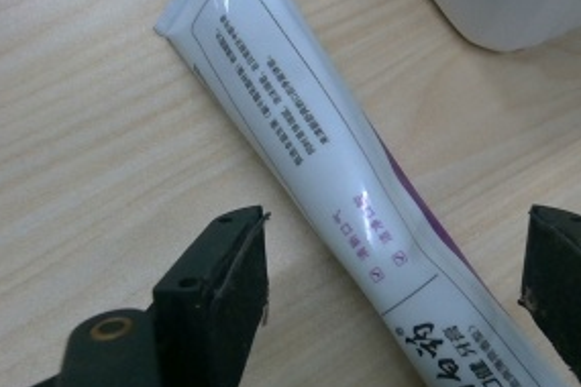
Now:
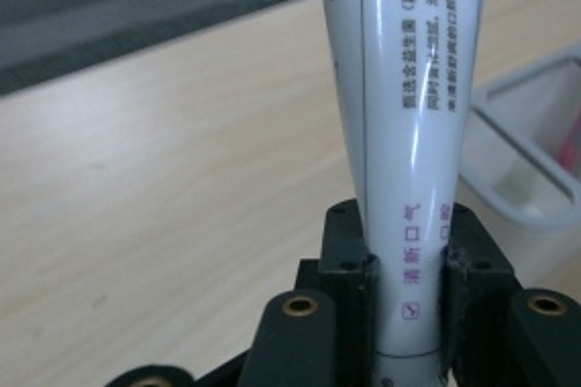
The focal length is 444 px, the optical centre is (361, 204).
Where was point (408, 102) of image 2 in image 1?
moved
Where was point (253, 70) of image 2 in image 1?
out of view
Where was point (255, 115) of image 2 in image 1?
out of view
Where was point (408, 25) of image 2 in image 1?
moved
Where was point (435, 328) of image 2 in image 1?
moved
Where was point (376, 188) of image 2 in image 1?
moved
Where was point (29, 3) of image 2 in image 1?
out of view
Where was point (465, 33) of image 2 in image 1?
moved
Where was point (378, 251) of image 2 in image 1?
moved
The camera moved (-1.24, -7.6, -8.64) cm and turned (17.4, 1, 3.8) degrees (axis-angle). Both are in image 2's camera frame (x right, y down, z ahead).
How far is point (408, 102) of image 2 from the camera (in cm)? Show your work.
Same point in image 1: it moved, so can't triangulate
Depth ≈ 7.7 cm
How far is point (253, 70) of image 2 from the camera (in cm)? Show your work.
Same point in image 1: out of view, so can't triangulate
Depth ≈ 37.9 cm
